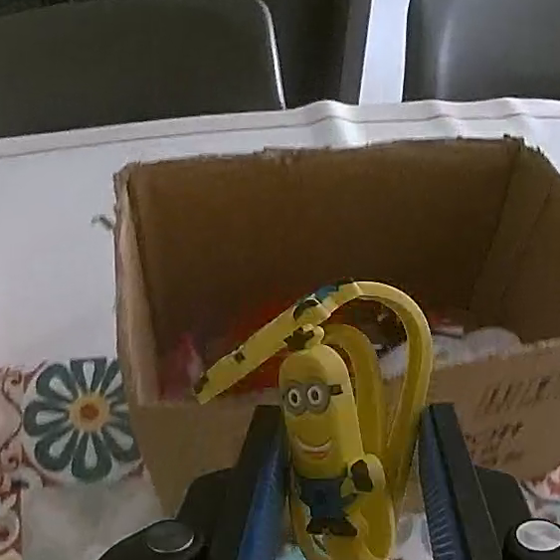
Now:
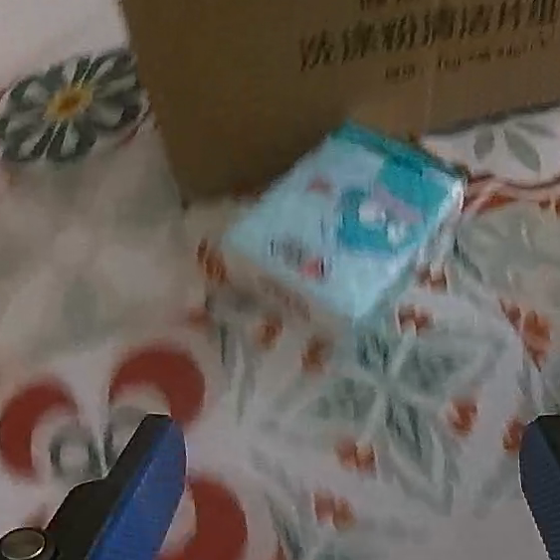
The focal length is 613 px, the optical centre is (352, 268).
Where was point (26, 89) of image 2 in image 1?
[51, 378]
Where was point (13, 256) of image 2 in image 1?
[51, 557]
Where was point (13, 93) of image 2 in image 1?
[40, 378]
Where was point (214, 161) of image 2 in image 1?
hidden
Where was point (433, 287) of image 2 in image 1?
out of view
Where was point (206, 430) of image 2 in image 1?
out of view
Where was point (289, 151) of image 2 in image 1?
hidden
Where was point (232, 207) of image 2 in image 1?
out of view
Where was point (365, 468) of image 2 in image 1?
out of view
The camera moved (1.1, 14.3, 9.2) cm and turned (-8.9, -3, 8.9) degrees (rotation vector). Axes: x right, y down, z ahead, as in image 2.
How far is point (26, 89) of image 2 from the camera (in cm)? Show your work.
Same point in image 1: (51, 378)
Lens distortion: too large to triangulate
Depth by eye ~ 29.8 cm
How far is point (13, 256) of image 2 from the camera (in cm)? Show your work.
Same point in image 1: (51, 557)
Lens distortion: too large to triangulate
Depth by eye ~ 22.6 cm
